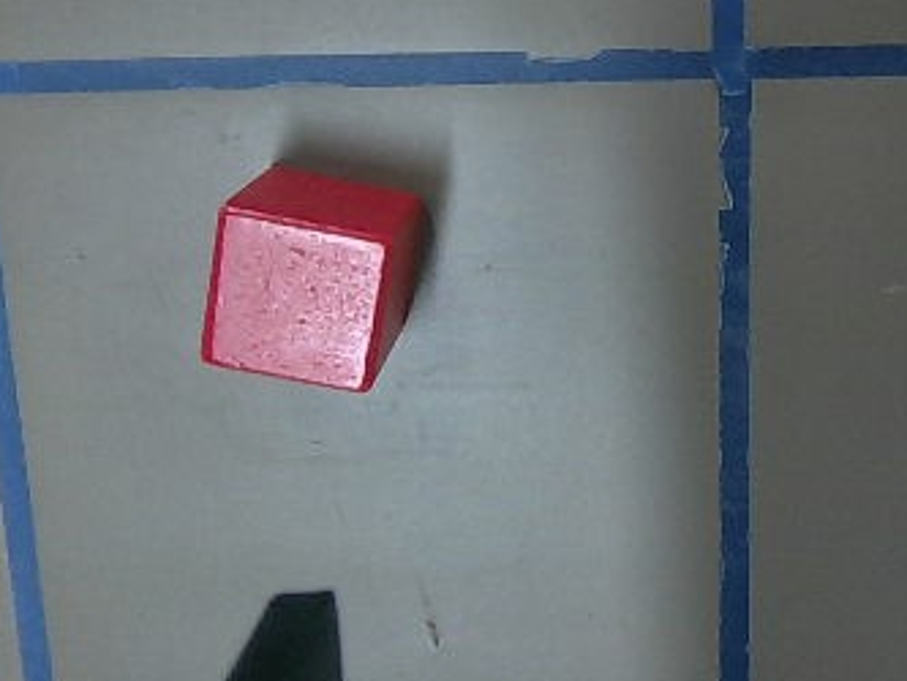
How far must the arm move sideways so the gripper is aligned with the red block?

Looks like 9.7 centimeters left.

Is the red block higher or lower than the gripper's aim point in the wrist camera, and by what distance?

Go 0.9 centimeters up.

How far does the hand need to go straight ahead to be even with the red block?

About 19.2 centimeters.

